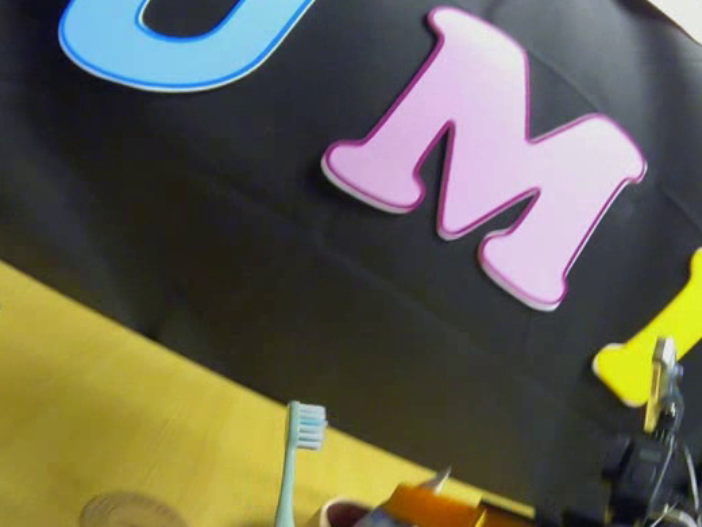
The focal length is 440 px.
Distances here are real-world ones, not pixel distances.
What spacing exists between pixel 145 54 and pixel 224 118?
132mm

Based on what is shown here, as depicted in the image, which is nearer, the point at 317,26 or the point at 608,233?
the point at 317,26

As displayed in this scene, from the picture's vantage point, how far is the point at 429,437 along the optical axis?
1.964 ft

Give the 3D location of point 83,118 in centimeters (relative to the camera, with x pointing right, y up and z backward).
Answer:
(-30.2, 21.8, -42.2)

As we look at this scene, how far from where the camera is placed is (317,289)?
1.701 feet

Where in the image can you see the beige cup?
[346,519]

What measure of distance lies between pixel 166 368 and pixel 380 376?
0.286 meters

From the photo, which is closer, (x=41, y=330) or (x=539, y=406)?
(x=41, y=330)

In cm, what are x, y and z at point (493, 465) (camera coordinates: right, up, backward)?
(25.0, -36.3, -61.9)

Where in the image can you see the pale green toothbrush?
[288,493]

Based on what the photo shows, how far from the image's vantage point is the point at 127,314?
20.54 inches

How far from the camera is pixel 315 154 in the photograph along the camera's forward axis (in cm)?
46.3

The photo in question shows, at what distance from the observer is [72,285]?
50.3 cm

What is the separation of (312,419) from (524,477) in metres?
0.674

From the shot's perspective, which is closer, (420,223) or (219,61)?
(219,61)

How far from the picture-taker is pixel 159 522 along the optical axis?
0.262m

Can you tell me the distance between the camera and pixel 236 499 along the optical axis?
342 millimetres

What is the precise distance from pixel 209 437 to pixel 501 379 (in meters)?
0.407

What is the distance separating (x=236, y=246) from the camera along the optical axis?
0.496m
